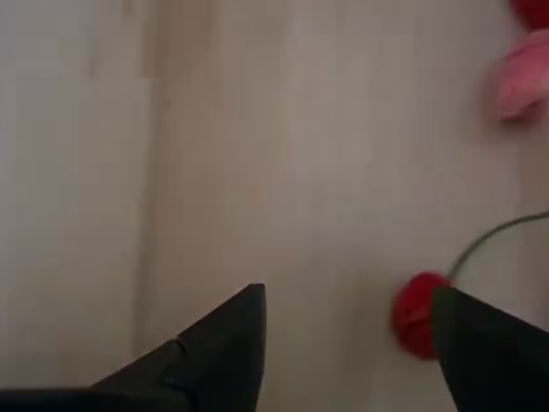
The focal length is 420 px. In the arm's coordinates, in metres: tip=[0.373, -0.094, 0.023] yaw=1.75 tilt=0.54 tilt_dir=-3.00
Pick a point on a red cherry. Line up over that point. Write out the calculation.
Red cherry: pixel (416, 315)
Where the gripper would land: (342, 309)
Offset right in the image ≈ 0.021 m
Offset up in the image ≈ -0.002 m
Image right, in the arm's axes = (cos(yaw), sin(yaw)) = (cos(1.75), sin(1.75)) = (-0.178, 0.984)
Image up, in the arm's axes = (-sin(yaw), cos(yaw)) = (-0.984, -0.178)
Move = offset right * image right + offset up * image up = 0.021 * (-0.178, 0.984) + (-0.002) * (-0.984, -0.178) = (-0.002, 0.021) m
Goal = tip + move = (0.373, -0.094) + (-0.002, 0.021) = (0.371, -0.073) m
Distance to move = sqrt((-0.002)^2 + 0.021^2) = 0.021 m
Lined up before the move (within 0.02 m)? 0.021 >= 0.02, so no
